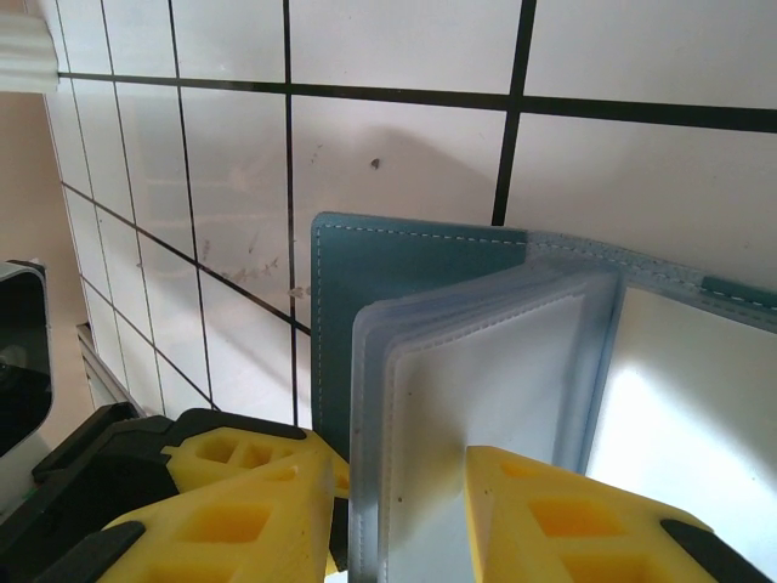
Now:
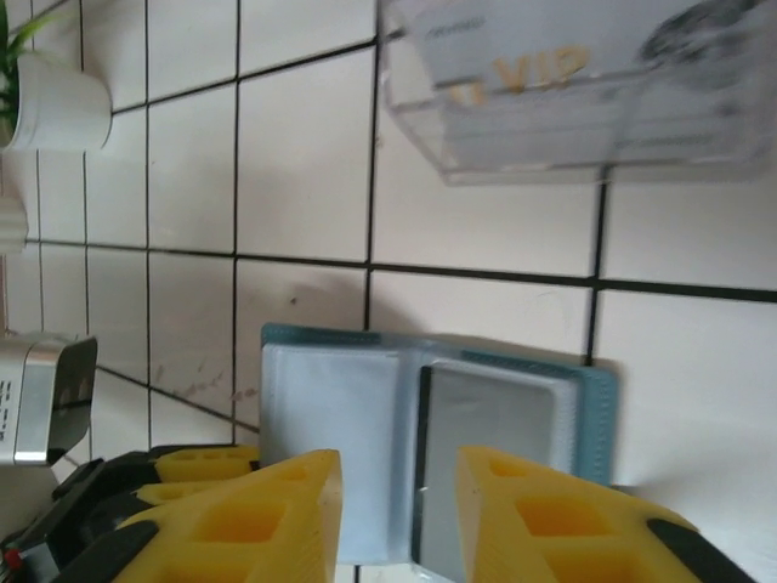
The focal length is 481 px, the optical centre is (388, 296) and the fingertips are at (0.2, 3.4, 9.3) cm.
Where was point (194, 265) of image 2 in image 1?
[237, 106]
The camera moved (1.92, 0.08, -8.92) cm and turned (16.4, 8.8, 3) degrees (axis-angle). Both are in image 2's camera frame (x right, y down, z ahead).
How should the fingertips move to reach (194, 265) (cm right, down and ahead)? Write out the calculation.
In image 1: (237, 106)
Lens distortion: small
Without the rotation = (237, 106) rotated by (-16.4, -8.8, -3) degrees = (158, 256)
Disparity in x = 158 - 194 = -36 px
Pixels from centre = 158 - 388 = -230 px
Depth = (focal length * move right - pixels from centre * move ahead) / disparity = (481 * 1.92 - (-230) * (-8.92)) / (-36) = (923.52 - 2051.6) / (-36) = -1128.08 / (-36) = 31.3 cm
Right of the camera = (x - centre x) * depth / focal length = (194 - 388) * 31.3 / 481 = -12.6 cm
Down from the camera = (y - centre y) * depth / focal length = (265 - 296) * 31.3 / 481 = -2.0 cm
From the fingertips = (right, down, depth) - fingertips = (-12.6, -2.0, 31.3) - (0.2, 3.4, 9.3) = (-12.8, -5.4, 22.0) cm
Between the fingers? no
